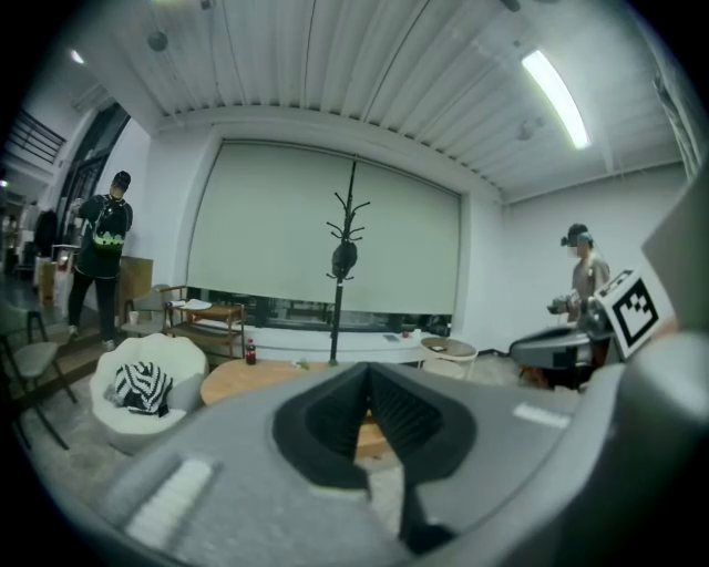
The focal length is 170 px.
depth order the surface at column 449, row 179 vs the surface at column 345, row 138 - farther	surface at column 449, row 179
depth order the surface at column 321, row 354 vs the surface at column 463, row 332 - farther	surface at column 463, row 332
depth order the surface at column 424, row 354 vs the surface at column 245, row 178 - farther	surface at column 424, row 354
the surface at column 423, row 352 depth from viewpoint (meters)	1.87
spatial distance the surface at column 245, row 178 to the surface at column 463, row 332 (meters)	3.30
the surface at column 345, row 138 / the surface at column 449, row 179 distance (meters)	1.49
